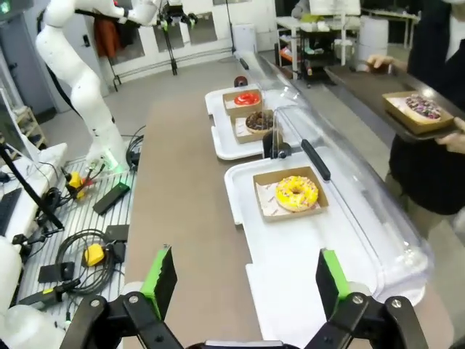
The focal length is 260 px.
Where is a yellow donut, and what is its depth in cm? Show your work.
Location: (296, 192)
Edge pixels: (275, 194), (317, 194)
Apparent size = 317 - 275 = 42 px
Physical size ≈ 9.2 cm
Depth = focal length × physical size / apparent size = 260 × 9.2 / 42 = 57.0 cm
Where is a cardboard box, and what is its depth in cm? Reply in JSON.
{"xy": [264, 179], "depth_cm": 62.2}
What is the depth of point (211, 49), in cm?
399.0
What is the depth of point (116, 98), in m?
3.621
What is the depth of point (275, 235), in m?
0.522
